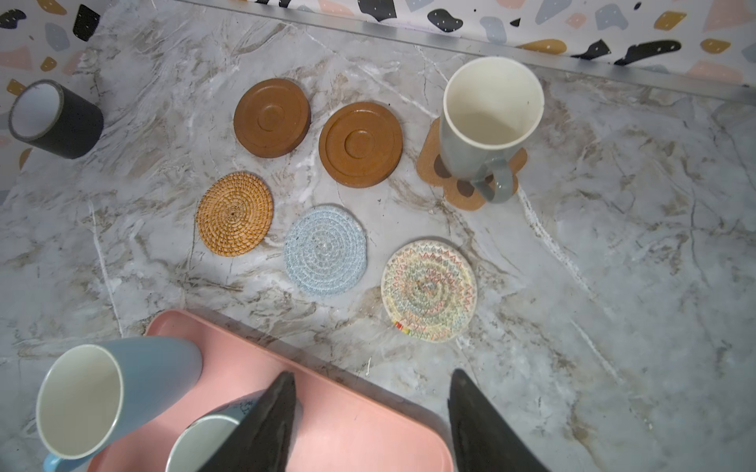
The distance from the camera to the rattan coaster at [234, 212] is 35.2 cm.
The tray is at a depth of 28.4 cm.
For the paw-shaped coaster at [460, 194] versus the grey-beige mug at [478, 89], the deeper object is the paw-shaped coaster.
The real-world width of the pale blue coaster at [324, 243] is close to 10.4 cm.
The physical width of the rattan coaster at [234, 212] comes out to 10.7 cm.
